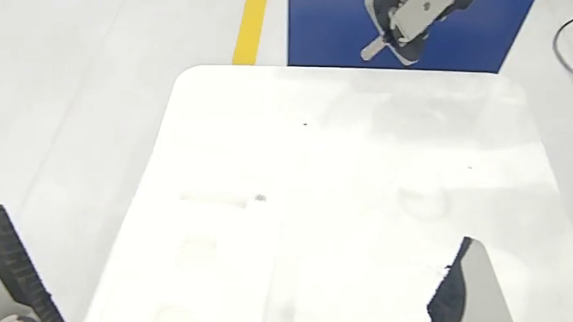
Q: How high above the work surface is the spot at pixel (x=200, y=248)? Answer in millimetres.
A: Its height is 28 millimeters.
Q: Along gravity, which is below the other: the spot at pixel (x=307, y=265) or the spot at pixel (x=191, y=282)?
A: It's the spot at pixel (x=307, y=265).
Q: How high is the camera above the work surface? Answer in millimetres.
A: The camera is at 477 millimeters.
